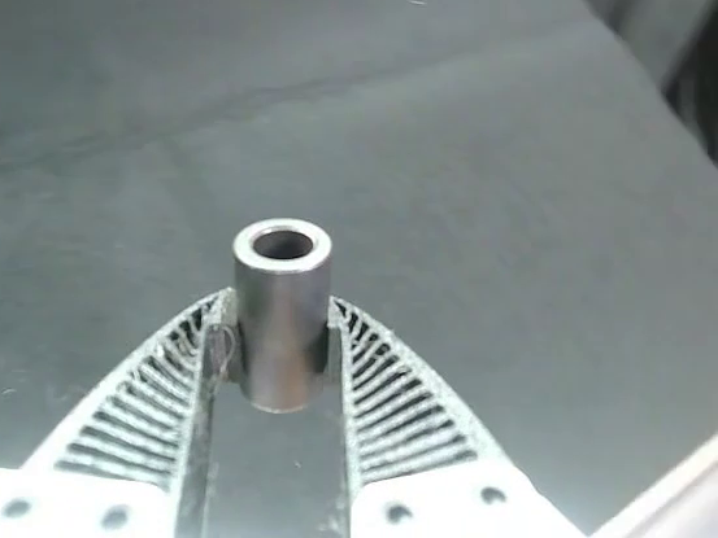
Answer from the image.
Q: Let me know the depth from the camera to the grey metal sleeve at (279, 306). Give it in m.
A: I'd estimate 0.118 meters.
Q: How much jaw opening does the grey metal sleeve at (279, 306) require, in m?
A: Approximately 0.019 meters.
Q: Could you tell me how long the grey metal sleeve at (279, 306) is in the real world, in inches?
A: About 1.7 inches, I think.
